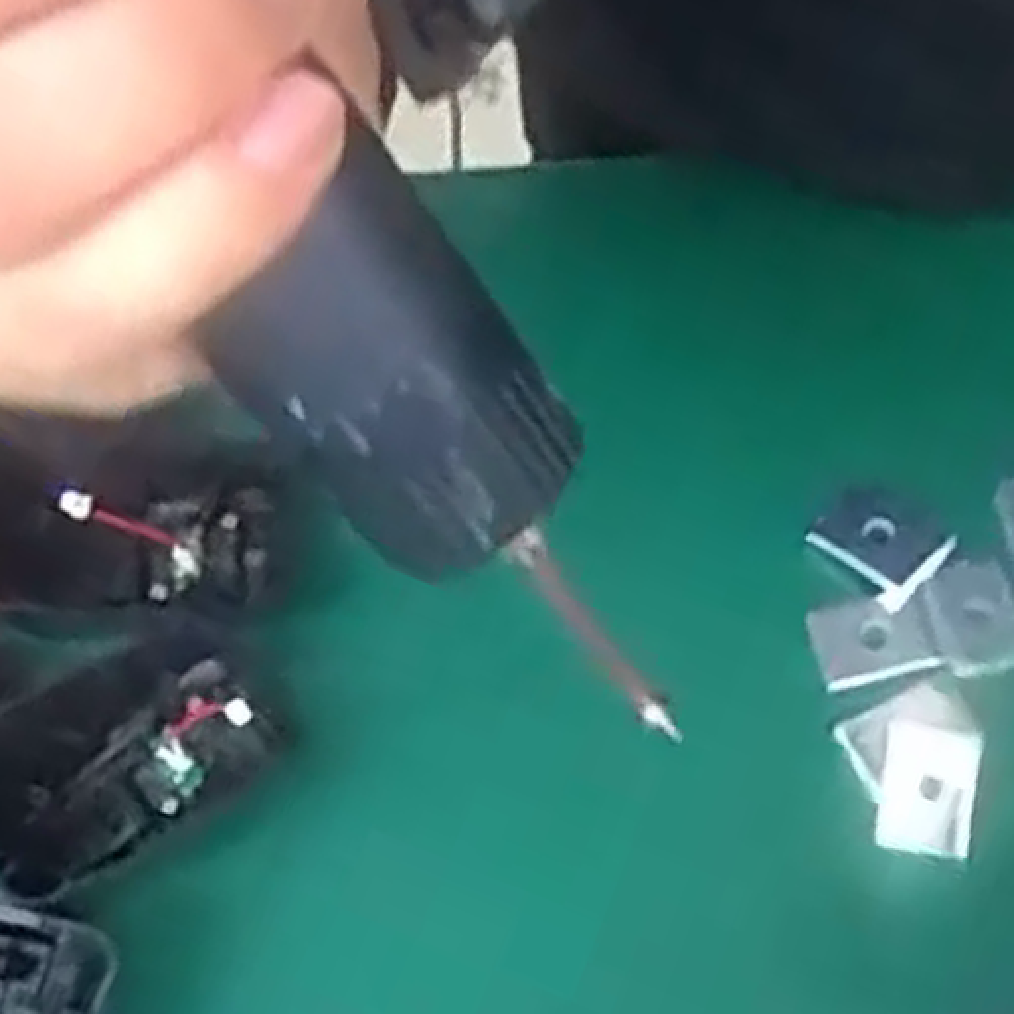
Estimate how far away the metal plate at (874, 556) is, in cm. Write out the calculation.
Endpoints: (832, 502), (932, 579)
Physical size ≈ 3.0 cm
Size in the image = sqrt((932 - 832)^2 + (579 - 502)^2) = 126 px
Focal length ≈ 1570 px
Depth = focal length * physical size / size in the image = 1570 * 3.0 / 126 = 37.4 cm
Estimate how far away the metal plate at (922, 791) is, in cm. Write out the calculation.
Endpoints: (935, 726), (915, 858)
Physical size ≈ 3.0 cm
Size in the image = sqrt((935 - 915)^2 + (858 - 726)^2) = 134 px
Depth = focal length * physical size / size in the image = 1570 * 3.0 / 134 = 35.1 cm
